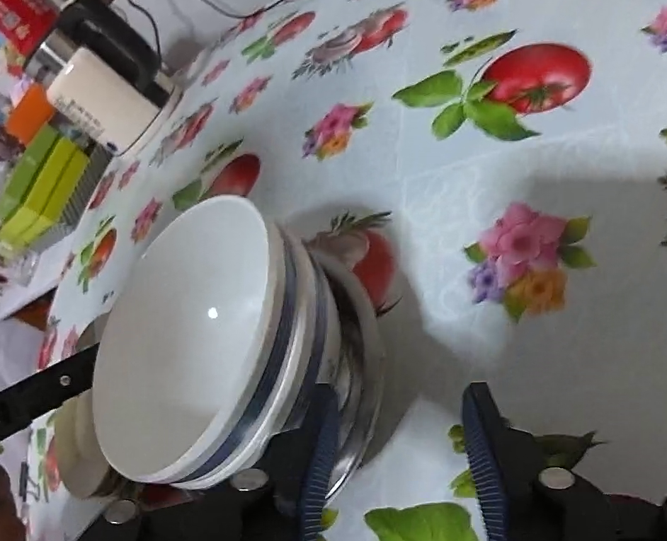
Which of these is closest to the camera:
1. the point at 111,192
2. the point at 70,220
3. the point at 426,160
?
the point at 426,160

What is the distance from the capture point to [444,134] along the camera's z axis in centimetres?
23.3

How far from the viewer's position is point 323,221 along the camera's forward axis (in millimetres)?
258

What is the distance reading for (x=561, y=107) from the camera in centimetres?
19.4

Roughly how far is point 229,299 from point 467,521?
131 mm

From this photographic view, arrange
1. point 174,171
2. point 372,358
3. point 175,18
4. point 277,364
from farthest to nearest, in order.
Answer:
point 175,18
point 174,171
point 372,358
point 277,364

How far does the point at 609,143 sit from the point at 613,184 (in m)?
0.025

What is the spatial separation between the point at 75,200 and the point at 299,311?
681mm

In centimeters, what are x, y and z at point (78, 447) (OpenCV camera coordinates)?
(-21.6, 14.1, 29.5)

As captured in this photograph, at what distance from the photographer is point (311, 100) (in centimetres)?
34.1

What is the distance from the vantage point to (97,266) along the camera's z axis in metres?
0.478

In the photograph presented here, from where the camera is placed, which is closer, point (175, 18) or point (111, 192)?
point (111, 192)

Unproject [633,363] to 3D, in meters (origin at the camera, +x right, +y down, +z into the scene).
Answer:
(0.106, 0.034, 0.127)

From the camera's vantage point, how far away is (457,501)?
0.144 meters

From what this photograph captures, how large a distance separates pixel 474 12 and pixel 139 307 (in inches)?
11.91

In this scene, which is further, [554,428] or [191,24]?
[191,24]

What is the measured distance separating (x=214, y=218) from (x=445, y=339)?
0.108m

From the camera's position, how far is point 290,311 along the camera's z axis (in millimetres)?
125

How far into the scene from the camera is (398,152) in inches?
9.78

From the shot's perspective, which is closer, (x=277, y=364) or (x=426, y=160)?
(x=277, y=364)

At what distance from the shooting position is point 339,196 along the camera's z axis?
0.261 meters

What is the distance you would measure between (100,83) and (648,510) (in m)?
0.658

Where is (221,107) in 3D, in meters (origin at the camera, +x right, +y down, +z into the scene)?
(-0.130, -0.181, 0.456)
